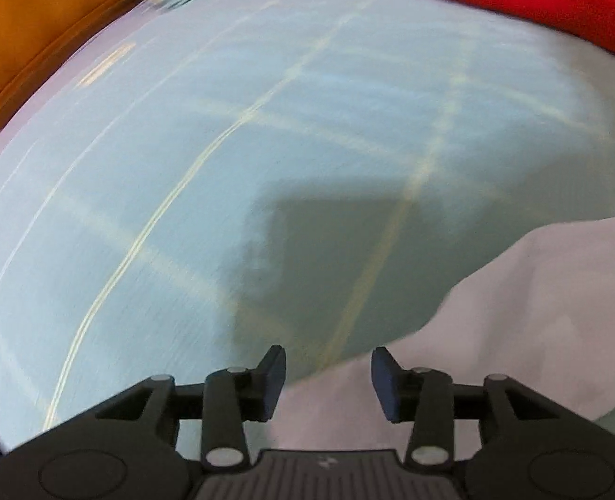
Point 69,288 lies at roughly twenty-two centimetres from the camera.
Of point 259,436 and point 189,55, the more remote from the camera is point 189,55.
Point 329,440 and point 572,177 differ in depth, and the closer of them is point 329,440.
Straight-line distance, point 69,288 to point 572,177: thirty-nine centimetres.
